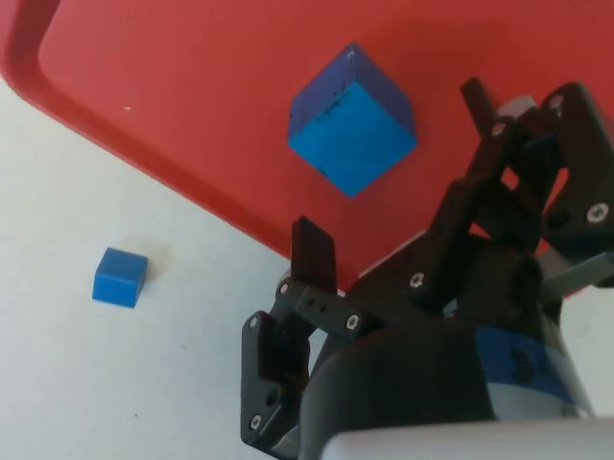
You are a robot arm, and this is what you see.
Q: Which one is deeper in the image, pixel (137,435) or pixel (164,172)? Return JSON.
A: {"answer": "pixel (137,435)"}
Q: Which one is deeper in the image, pixel (143,328) or pixel (82,46)? Return JSON.
A: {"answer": "pixel (143,328)"}
Q: Which one is deeper in the image, pixel (133,244) or pixel (464,65)? Return JSON.
A: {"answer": "pixel (133,244)"}
Q: How far does pixel (531,50) lie from the point of view of this shot in centimeters? Return JSON.
A: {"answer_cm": 31.6}
